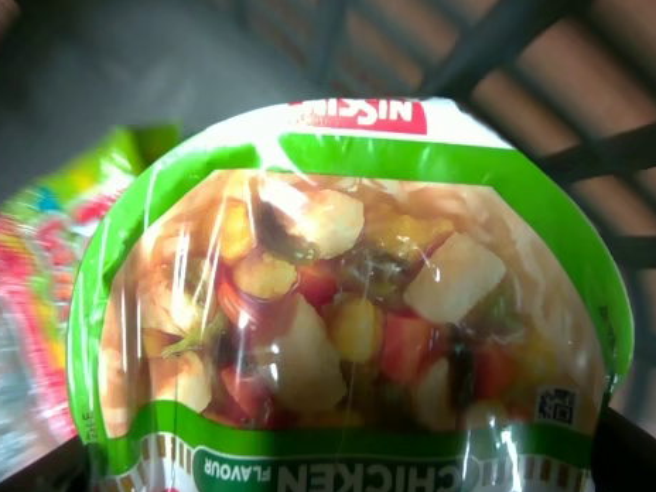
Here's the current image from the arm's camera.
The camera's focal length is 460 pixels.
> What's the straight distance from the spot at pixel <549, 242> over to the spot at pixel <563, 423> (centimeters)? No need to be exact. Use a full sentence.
The spot at pixel <549, 242> and the spot at pixel <563, 423> sit about 3 cm from each other.
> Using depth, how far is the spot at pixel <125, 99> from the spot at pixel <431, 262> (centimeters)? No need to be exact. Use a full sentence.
The direct distance between the spot at pixel <125, 99> and the spot at pixel <431, 262> works out to 16 cm.
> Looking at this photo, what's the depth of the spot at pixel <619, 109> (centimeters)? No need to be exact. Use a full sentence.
Along the camera's viewing axis, the spot at pixel <619, 109> is 8 cm out.
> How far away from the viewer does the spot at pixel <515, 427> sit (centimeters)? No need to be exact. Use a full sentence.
From the viewpoint of this photo, the spot at pixel <515, 427> is 6 cm away.
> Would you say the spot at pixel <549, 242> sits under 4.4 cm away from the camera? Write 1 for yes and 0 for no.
0
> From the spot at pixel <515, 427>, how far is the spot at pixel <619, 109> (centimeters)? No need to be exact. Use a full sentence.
The spot at pixel <515, 427> and the spot at pixel <619, 109> sit about 6 cm from each other.
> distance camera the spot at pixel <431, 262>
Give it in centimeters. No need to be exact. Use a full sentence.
The spot at pixel <431, 262> is at a depth of 7 cm.
